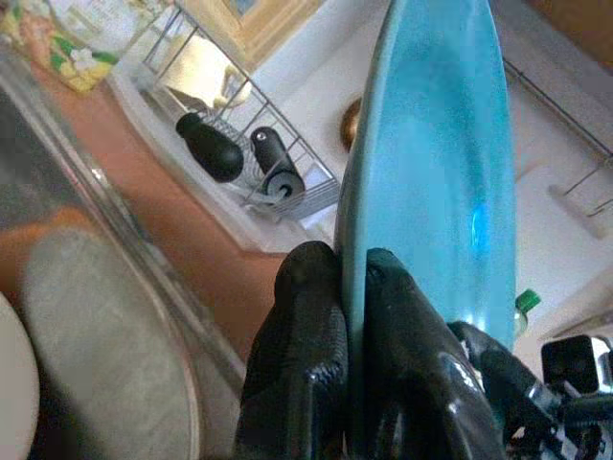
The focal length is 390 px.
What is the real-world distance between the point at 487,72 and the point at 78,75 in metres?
0.329

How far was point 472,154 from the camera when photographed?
209 mm

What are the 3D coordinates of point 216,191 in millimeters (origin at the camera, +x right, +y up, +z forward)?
(-93, 42, 393)

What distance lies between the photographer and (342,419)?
0.063 meters

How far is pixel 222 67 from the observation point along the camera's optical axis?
493mm

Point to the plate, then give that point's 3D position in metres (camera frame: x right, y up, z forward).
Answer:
(431, 183), at (0.059, 0.023, 0.185)

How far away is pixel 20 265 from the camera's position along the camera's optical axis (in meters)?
0.231

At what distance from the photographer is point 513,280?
24.0 centimetres

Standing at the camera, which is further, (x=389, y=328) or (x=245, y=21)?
(x=245, y=21)

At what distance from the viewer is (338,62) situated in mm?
863

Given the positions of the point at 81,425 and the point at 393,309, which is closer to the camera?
the point at 393,309

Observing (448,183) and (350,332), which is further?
(448,183)

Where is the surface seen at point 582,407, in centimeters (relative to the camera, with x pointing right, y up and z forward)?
(15.0, -9.6, 21.0)

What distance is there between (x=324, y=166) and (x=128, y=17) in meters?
0.397

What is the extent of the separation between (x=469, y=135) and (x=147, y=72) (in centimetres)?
40.6

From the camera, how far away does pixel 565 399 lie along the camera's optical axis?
219 millimetres

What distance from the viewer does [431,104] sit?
0.567ft

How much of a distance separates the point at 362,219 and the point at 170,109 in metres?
0.412
